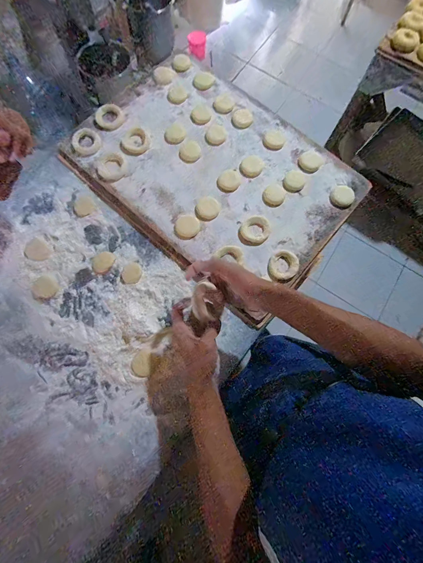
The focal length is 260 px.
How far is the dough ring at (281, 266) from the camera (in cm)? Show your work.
Opposite edges: (283, 250), (283, 282)
Real size ≈ 6.6 cm
Apparent size = 282 - 250 = 32 px
Distance from the camera = focal length * real size / apparent size = 260 * 6.6 / 32 = 53.6 cm
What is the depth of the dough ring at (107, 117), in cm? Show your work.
Opposite edges: (94, 117), (125, 117)
Real size ≈ 7.1 cm
Apparent size = 125 - 94 = 31 px
Distance from the camera = focal length * real size / apparent size = 260 * 7.1 / 31 = 59.5 cm
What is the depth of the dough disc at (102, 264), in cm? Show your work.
Opposite edges: (91, 261), (115, 261)
Real size ≈ 4.9 cm
Apparent size = 115 - 91 = 24 px
Distance from the camera = focal length * real size / apparent size = 260 * 4.9 / 24 = 53.1 cm
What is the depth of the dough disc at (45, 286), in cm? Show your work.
Opposite edges: (31, 288), (59, 288)
Real size ≈ 5.6 cm
Apparent size = 59 - 31 = 28 px
Distance from the camera = focal length * real size / apparent size = 260 * 5.6 / 28 = 52.0 cm
